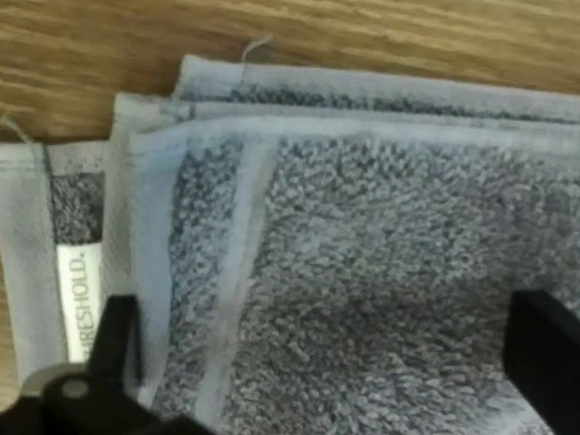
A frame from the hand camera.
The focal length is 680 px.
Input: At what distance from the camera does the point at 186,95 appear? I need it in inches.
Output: Around 5.7in
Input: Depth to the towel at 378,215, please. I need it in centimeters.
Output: Around 15.9cm
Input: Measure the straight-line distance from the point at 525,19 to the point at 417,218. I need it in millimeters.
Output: Around 49mm
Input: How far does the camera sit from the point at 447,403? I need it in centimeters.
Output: Around 18.3cm
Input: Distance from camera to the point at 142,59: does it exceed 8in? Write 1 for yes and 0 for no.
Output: 0
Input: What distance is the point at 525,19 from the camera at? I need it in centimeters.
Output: Around 15.9cm
